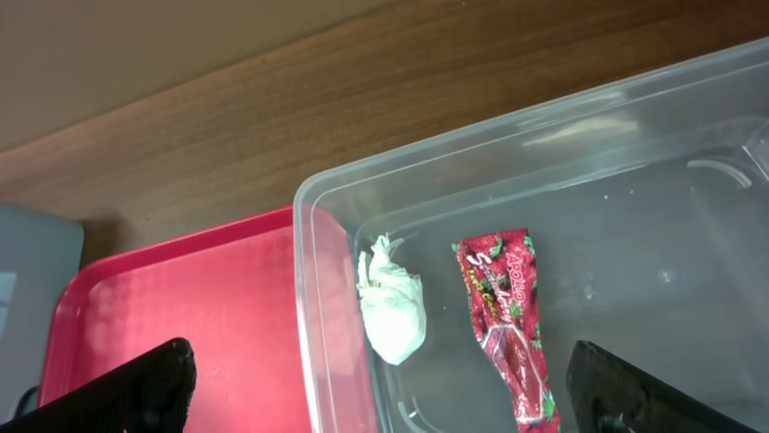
- Side offset from my fingertips to the red wrapper near x=511, y=331? No need to be exact.
- right: 87 mm
- Determine the left-right offset of the white tissue near x=393, y=315 from the fingertips. No need to be exact.
- right: 8 mm
- Tell me whether the jaws would still fall short of the white tissue near x=393, y=315 once pushed 60 mm along their axis.
- yes
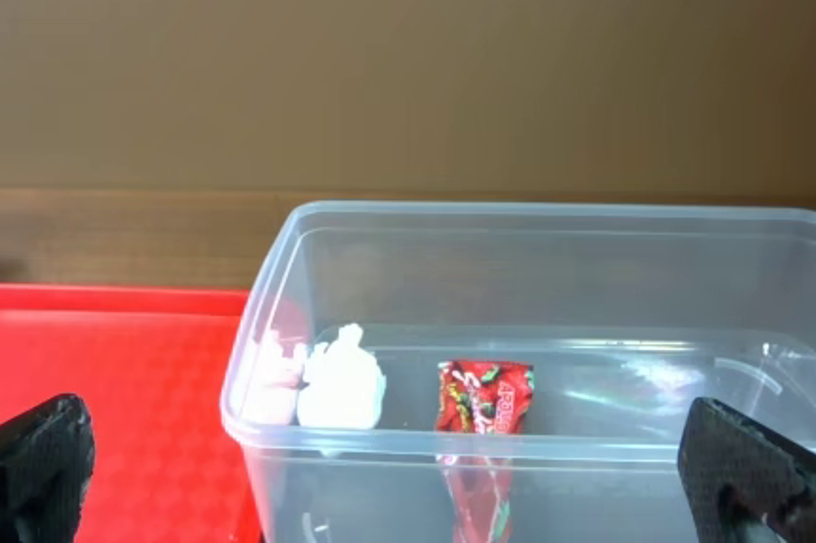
- Side offset from my fingertips to the tub near x=618, y=356? No need to be exact.
- right: 147 mm
- Tell me whether the jaws would still fall short of the tub near x=618, y=356 once pushed 400 mm along their axis.
- no
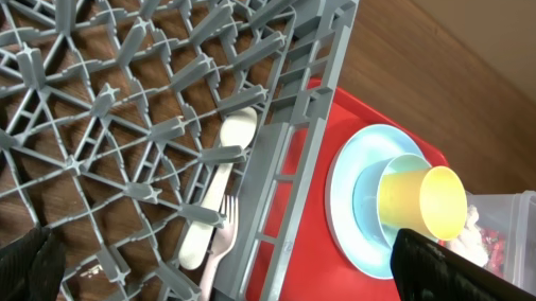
- Side offset from my fingertips to the light blue bowl near x=395, y=169? No need to be exact.
- right: 192 mm
- Tell me whether the jaws would still fall short of the light blue bowl near x=395, y=169 once pushed 100 mm along their axis.
- yes
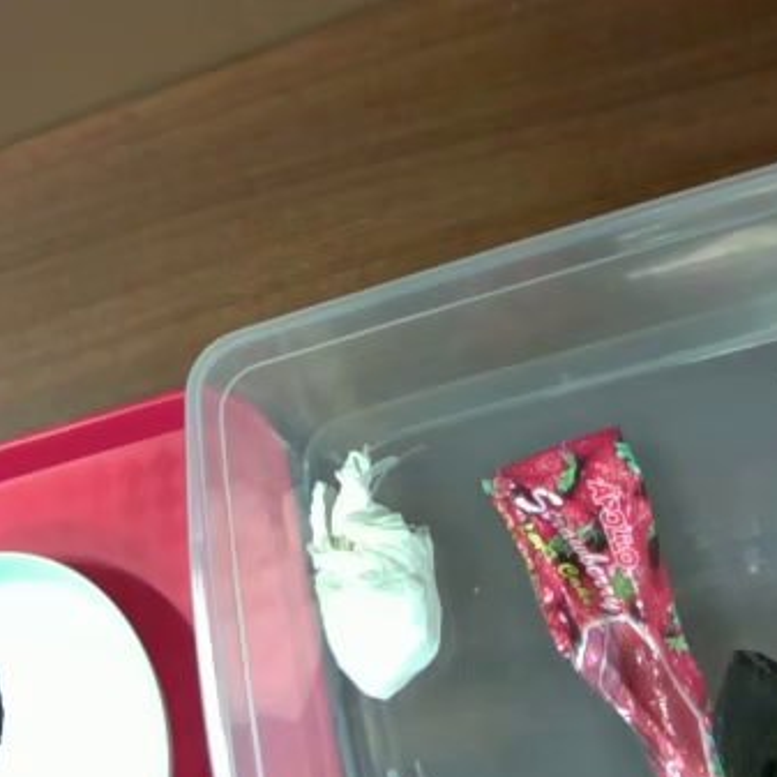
- Side offset from my fingertips to the napkin near x=381, y=591? No need to be exact.
- right: 8 mm
- Tell me whether the jaws would still fall short of the napkin near x=381, y=591 once pushed 300 mm along their axis.
- no
